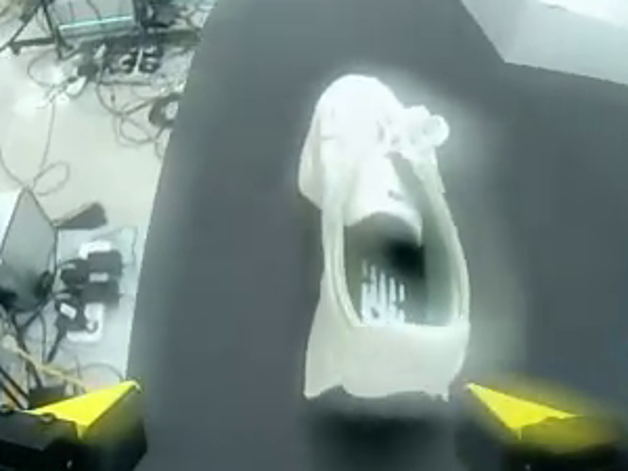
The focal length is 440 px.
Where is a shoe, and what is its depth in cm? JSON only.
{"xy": [392, 310], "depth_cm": 26.2}
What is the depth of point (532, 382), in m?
0.27
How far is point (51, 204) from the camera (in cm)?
128.7
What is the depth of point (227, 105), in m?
0.43
